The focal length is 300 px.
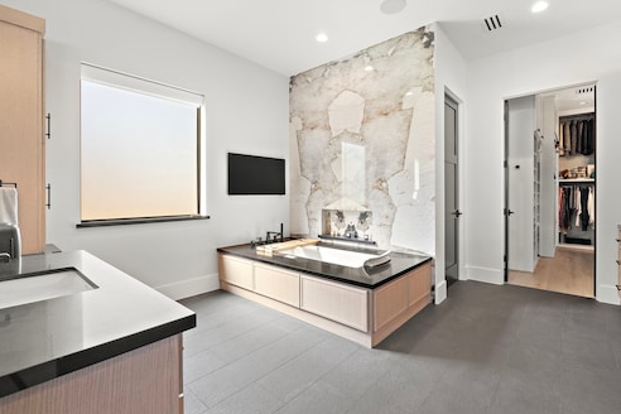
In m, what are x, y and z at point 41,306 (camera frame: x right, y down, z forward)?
(-0.86, 0.31, 1.04)

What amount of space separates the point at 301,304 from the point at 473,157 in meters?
3.07

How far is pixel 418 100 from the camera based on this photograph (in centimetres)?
326

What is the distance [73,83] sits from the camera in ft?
9.25

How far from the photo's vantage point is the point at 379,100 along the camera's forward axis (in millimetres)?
3617

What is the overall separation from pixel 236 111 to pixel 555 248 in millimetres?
6863

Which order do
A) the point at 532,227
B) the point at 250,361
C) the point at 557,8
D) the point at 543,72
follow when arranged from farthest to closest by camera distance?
the point at 532,227 > the point at 543,72 > the point at 557,8 > the point at 250,361

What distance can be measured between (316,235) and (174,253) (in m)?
1.86

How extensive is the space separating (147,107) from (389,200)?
115 inches

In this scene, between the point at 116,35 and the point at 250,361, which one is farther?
the point at 116,35

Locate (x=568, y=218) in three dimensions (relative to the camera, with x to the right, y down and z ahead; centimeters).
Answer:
(598, 26, 667)

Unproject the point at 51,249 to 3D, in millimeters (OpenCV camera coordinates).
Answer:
(-1895, 303, 2380)

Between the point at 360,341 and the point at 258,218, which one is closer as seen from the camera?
the point at 360,341

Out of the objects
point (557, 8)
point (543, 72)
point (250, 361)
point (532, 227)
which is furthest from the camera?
point (532, 227)

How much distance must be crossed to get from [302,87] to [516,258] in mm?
4280

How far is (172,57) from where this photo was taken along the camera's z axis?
11.2 feet

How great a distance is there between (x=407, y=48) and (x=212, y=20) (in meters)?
2.15

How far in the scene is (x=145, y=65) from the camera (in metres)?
3.24

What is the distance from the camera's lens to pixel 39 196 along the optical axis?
89.0 inches

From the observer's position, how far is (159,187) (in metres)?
3.58

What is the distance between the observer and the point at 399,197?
3518 mm

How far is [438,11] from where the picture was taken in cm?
294

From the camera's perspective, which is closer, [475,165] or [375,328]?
[375,328]
